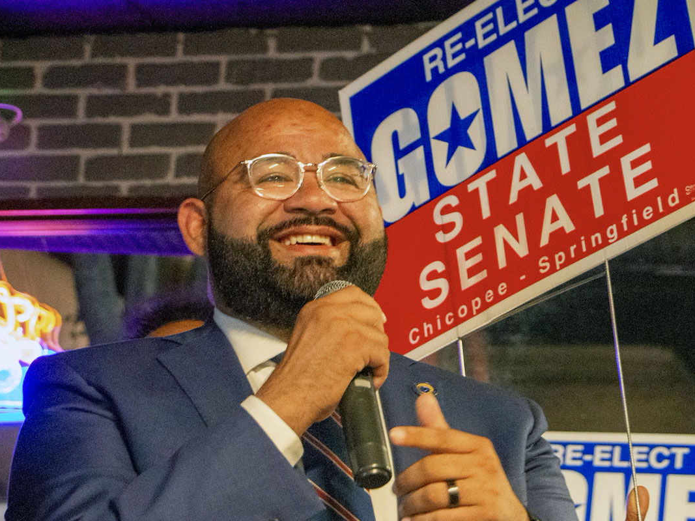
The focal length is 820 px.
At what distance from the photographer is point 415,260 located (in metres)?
2.08

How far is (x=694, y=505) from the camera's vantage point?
2117 millimetres

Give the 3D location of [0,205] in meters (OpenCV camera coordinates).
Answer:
(-1.22, -0.19, 2.91)

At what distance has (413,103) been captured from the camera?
2136 mm

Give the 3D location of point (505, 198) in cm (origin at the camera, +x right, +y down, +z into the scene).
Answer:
(39, -15, 201)

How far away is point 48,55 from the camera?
121 inches

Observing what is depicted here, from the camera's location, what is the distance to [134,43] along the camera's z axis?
3046 mm

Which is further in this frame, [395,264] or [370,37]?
[370,37]

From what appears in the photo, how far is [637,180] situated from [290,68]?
4.74 ft

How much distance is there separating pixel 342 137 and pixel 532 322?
3.63ft

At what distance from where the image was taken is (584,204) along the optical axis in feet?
6.35

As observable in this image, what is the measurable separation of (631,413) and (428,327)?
2.43 feet

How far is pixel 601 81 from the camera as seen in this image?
1.98 m

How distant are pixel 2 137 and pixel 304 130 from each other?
1.89 meters

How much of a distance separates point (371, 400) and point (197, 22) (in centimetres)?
228

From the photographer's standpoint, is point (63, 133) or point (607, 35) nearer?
point (607, 35)

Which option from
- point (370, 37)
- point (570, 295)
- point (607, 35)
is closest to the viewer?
point (607, 35)

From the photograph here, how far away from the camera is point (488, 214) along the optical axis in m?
2.02

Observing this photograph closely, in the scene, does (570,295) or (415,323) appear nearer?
(415,323)

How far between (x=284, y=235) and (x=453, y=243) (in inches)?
28.9

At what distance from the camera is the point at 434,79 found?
2.12 meters

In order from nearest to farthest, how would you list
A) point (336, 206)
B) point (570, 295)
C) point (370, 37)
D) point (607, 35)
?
point (336, 206) < point (607, 35) < point (570, 295) < point (370, 37)

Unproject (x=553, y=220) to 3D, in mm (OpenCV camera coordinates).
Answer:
(495, -96, 1947)
